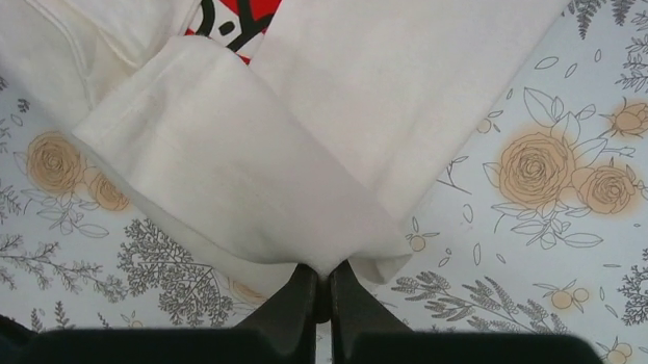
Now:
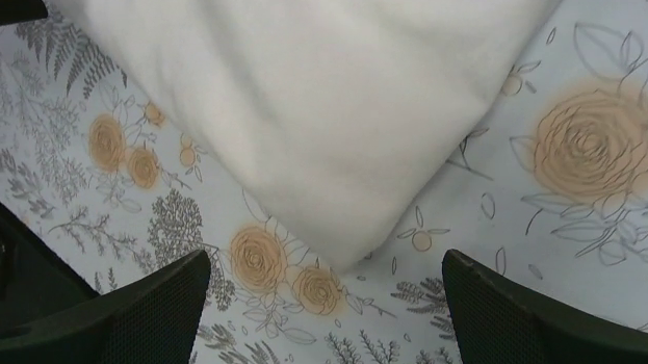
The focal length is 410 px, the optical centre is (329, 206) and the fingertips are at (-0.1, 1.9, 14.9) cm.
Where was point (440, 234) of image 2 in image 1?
[432, 237]
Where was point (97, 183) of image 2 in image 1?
[39, 208]
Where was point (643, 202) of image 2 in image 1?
[565, 206]
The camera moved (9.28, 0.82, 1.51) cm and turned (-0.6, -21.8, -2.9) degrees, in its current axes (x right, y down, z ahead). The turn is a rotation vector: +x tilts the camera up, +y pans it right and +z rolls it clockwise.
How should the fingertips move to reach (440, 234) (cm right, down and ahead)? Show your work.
Match in image 1: (432, 237)
Lens distortion: small
Without the rotation = (432, 237) rotated by (0.6, 21.8, 2.9) degrees = (623, 249)
Disparity in x = 623 - 440 = 183 px
Pixels from centre = 623 - 329 = 294 px
Depth = (focal length * move right - pixels from centre * move ahead) / disparity = (410 * 9.28 - 294 * 1.51) / 183 = (3804.8 - 443.94) / 183 = 3360.86 / 183 = 18.4 cm
Right of the camera = (x - centre x) * depth / focal length = (440 - 329) * 18.4 / 410 = 5.0 cm
Down from the camera = (y - centre y) * depth / focal length = (234 - 206) * 18.4 / 410 = 1.3 cm
Offset = (right, down, depth) - fingertips = (5.0, 1.3, 18.4) - (-0.1, 1.9, 14.9) = (5.1, -0.6, 3.5) cm
Between the fingers? no
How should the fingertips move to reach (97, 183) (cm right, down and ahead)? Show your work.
Match in image 1: (39, 208)
Lens distortion: small
Without the rotation = (39, 208) rotated by (0.6, 21.8, 2.9) degrees = (231, 195)
Disparity in x = 231 - 97 = 134 px
Pixels from centre = 231 - 329 = -98 px
Depth = (focal length * move right - pixels from centre * move ahead) / disparity = (410 * 9.28 - (-98) * 1.51) / 134 = (3804.8 - (-147.98)) / 134 = 3952.78 / 134 = 29.5 cm
Right of the camera: about -16.9 cm
Down from the camera: about -1.7 cm
Offset = (right, down, depth) - fingertips = (-16.9, -1.7, 29.5) - (-0.1, 1.9, 14.9) = (-16.8, -3.6, 14.6) cm
Between the fingers? no
